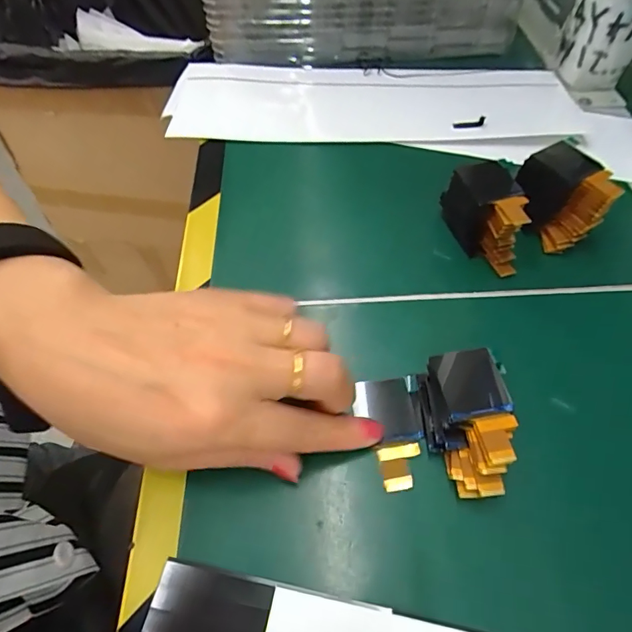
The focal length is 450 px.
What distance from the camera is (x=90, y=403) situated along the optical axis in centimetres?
16.3

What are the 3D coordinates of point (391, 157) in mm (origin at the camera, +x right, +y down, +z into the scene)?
(58, -121, 343)

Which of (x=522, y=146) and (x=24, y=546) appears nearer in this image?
(x=24, y=546)

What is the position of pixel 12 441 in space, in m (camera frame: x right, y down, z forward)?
(-0.188, 0.078, 0.279)

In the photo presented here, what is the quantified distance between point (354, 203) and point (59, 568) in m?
0.327

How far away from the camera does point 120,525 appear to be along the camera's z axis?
34.3cm

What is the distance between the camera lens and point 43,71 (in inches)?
28.16

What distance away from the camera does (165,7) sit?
1195 mm

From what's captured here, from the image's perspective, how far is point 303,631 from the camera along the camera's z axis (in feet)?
0.540

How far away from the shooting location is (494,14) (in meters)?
0.392

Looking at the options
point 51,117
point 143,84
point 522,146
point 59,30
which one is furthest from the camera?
point 59,30

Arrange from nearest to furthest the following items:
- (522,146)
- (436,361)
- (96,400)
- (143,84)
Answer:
(96,400), (436,361), (522,146), (143,84)

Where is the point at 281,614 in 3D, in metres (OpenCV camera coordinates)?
(-0.013, 0.113, 0.167)

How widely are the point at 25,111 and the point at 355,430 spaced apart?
2.998 ft

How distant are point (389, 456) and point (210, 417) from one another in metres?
0.086

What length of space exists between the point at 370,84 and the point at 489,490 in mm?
343

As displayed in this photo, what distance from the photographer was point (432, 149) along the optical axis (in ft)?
1.108

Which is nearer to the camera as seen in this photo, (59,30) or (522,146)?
(522,146)

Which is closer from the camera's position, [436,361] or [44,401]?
[44,401]

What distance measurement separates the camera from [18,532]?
22.2cm

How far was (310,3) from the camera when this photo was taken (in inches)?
14.85

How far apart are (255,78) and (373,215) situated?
161 mm

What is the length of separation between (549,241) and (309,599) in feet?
0.770
